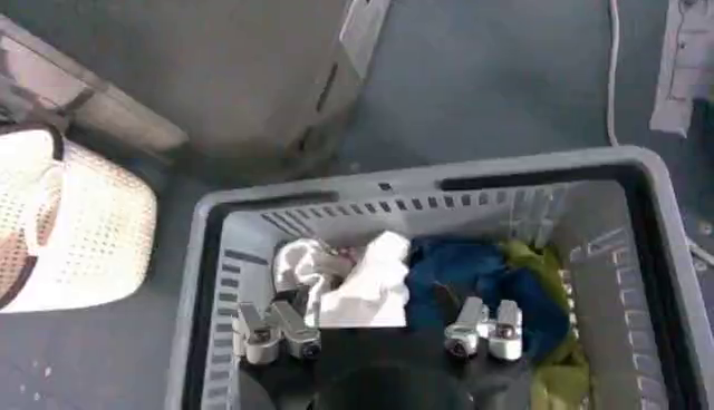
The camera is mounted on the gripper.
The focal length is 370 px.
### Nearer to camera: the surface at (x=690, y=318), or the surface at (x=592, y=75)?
surface at (x=690, y=318)

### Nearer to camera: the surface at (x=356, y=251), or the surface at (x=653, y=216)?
surface at (x=653, y=216)

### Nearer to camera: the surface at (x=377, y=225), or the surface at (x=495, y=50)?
surface at (x=377, y=225)

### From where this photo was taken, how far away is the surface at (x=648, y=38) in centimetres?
42.7

